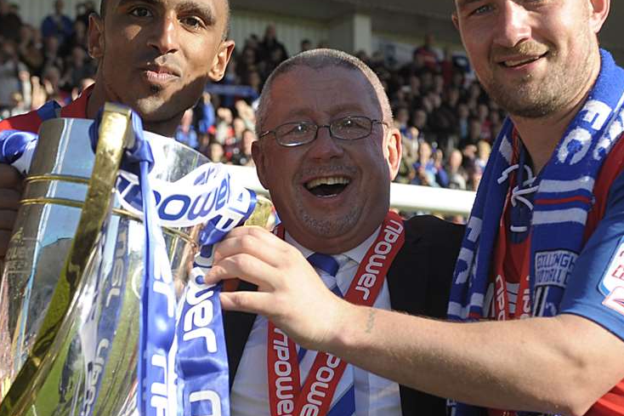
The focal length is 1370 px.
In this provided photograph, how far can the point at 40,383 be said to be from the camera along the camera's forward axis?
1.65 m

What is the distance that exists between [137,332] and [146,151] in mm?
232

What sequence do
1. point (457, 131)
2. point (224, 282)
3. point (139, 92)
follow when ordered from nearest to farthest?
point (224, 282) < point (139, 92) < point (457, 131)

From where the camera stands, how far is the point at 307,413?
91.2 inches

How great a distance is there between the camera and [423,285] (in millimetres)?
2531

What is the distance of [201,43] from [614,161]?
81 cm

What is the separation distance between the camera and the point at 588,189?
7.00 feet

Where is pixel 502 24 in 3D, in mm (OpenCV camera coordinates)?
(302, -292, 2178)

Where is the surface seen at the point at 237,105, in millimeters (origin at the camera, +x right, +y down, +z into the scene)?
(-817, -1122, 15105)

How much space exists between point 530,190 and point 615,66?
0.28 metres

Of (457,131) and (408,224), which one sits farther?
(457,131)

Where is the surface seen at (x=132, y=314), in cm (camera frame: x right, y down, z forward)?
(-23, 14, 176)

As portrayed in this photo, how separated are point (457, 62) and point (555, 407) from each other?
19.3m

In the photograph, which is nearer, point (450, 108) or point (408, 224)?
point (408, 224)

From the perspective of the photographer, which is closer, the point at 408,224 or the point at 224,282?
the point at 224,282

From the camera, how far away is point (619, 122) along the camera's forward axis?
2198mm

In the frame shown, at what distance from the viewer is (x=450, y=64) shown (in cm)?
2076

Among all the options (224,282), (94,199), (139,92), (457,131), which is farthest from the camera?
(457,131)

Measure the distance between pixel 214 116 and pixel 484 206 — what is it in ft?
40.4

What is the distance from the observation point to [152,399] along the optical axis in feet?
5.87

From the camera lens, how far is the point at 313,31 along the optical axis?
21.2 m

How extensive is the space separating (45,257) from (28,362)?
134mm

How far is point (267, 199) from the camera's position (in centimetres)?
208
